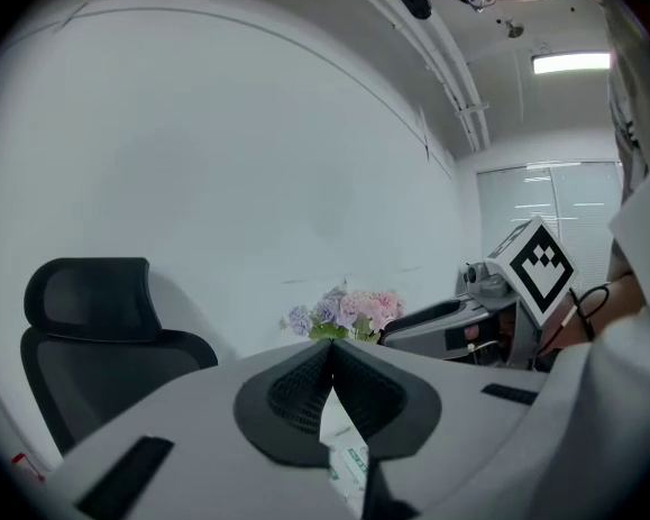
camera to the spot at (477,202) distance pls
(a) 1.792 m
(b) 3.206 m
(a)

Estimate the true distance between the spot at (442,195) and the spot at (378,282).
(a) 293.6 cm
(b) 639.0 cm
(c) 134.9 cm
(c)

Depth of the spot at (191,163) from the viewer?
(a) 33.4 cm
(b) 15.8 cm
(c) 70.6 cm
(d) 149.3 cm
(a)

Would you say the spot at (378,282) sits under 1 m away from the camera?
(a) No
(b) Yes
(b)

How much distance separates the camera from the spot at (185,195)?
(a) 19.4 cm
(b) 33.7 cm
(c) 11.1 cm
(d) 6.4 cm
(b)

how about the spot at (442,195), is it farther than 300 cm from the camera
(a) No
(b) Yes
(a)

